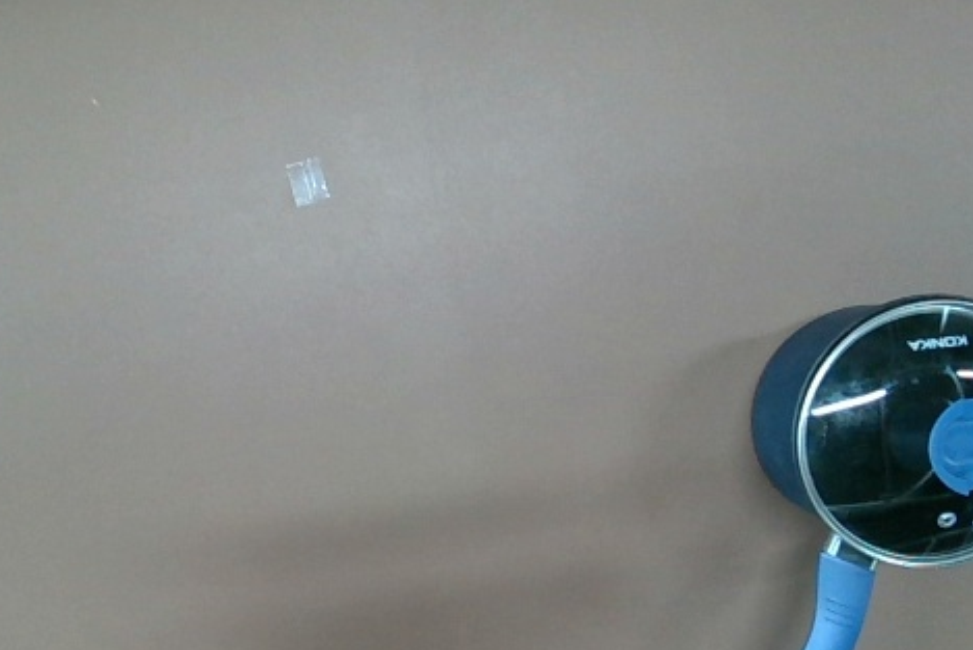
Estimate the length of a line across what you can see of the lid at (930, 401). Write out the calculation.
Physical span ≈ 16.8 cm
Endpoints: (930, 300), (930, 563)
Span in the image = 563 - 300 = 263 px
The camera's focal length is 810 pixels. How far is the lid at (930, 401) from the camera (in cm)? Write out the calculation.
Distance = focal length · physical span / span in the image = 810 · 16.8 / 263 = 51.7 cm
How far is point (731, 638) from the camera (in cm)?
61.4
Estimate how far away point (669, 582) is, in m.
0.608
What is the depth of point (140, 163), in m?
0.569
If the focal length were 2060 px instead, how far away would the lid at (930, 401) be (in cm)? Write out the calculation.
Distance = focal length · physical span / span in the image = 2060 · 16.8 / 263 = 131.6 cm
